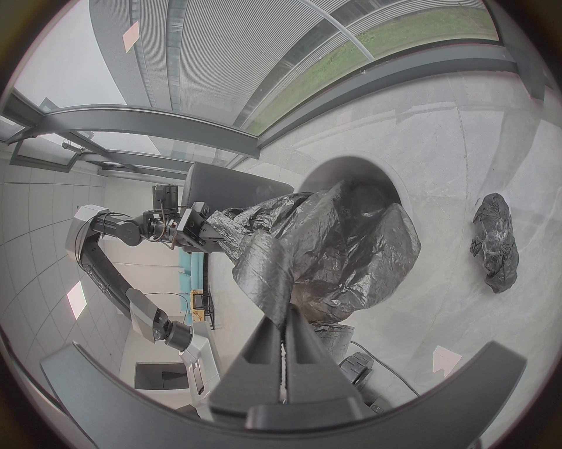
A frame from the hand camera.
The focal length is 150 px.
Camera-to-pixel x=175, y=202 range?
286 millimetres

When you look at this photo, can you tell me which of the two, pixel x=344, y=96 or pixel x=385, y=303, is positioned farther away from the camera that took it?
pixel x=344, y=96

If I drew a straight line from pixel x=408, y=141 to pixel x=344, y=96, how long would it be?
305 millimetres

Tell me how far it is between pixel x=199, y=173 and pixel x=385, y=303.
632 millimetres

I want to know how far pixel x=199, y=173 is from the camera.
407 millimetres

Check whether the distance from the camera to pixel x=170, y=160 exceeds 4000 millimetres. Return a boolean.
false

